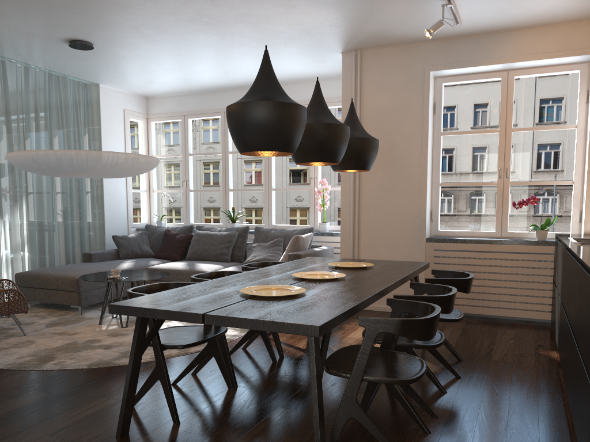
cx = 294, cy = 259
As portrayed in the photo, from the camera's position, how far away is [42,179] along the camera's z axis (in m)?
6.16

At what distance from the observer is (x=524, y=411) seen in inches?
112

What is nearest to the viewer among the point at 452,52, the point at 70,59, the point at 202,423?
the point at 202,423

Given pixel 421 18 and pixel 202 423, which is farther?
pixel 421 18

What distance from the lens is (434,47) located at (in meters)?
5.09

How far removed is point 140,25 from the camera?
4.65m

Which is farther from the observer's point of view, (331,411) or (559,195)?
(559,195)

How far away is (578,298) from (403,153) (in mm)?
3057

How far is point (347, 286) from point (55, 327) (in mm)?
3162

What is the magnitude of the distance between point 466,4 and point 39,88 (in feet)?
15.9

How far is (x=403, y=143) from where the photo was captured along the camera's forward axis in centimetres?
531

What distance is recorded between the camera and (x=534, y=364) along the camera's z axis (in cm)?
369

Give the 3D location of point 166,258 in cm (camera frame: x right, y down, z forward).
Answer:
(-169, -1, 672)

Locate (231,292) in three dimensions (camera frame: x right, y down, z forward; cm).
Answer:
(-35, 18, 278)

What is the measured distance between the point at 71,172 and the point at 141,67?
6.31 feet

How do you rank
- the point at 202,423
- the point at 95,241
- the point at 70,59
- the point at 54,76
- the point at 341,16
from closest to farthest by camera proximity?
the point at 202,423 < the point at 341,16 < the point at 70,59 < the point at 54,76 < the point at 95,241

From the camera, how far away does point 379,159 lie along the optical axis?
17.8 feet

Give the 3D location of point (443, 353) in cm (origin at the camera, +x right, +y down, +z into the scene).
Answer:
(116, 73, 398)

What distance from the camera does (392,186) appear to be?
5.40 meters

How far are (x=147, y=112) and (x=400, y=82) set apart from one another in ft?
13.8

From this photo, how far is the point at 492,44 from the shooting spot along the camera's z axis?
4.87m

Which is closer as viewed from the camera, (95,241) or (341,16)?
(341,16)

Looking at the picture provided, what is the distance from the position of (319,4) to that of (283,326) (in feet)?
10.5
